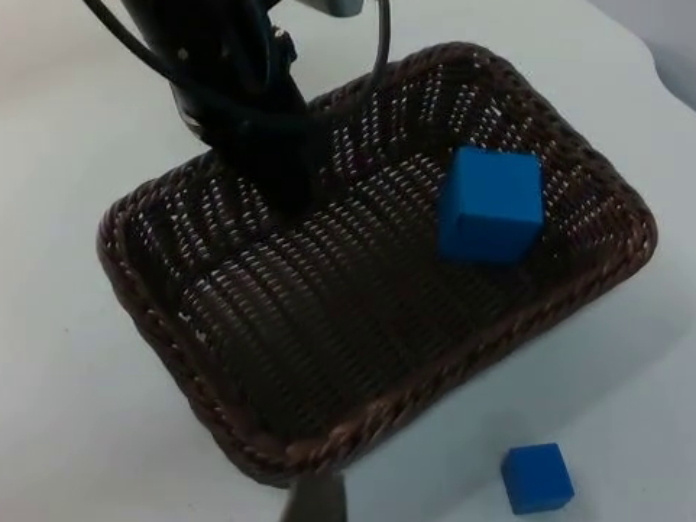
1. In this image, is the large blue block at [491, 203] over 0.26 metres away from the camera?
yes
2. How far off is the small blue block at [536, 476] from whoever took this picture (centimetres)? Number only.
48.2
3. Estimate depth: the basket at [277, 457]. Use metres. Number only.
0.433
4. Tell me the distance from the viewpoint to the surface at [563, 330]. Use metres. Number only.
0.571
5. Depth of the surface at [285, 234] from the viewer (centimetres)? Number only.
58.2
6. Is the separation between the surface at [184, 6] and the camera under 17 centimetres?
no
